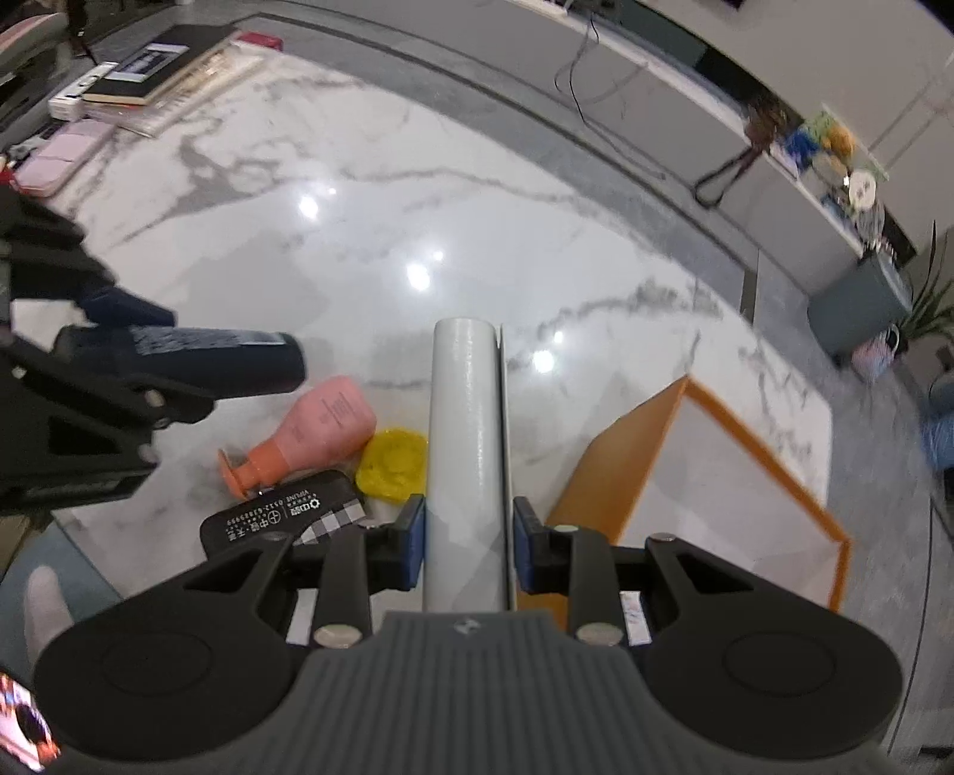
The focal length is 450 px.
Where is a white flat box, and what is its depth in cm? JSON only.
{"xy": [468, 430], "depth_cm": 13.9}
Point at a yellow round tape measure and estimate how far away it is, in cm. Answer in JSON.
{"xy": [394, 462], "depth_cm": 27.8}
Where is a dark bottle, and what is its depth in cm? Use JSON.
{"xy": [221, 358], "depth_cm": 17.0}
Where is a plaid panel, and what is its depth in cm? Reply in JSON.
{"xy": [287, 516], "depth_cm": 24.5}
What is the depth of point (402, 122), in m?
0.446
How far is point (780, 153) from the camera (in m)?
1.121
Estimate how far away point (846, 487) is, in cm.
102.8
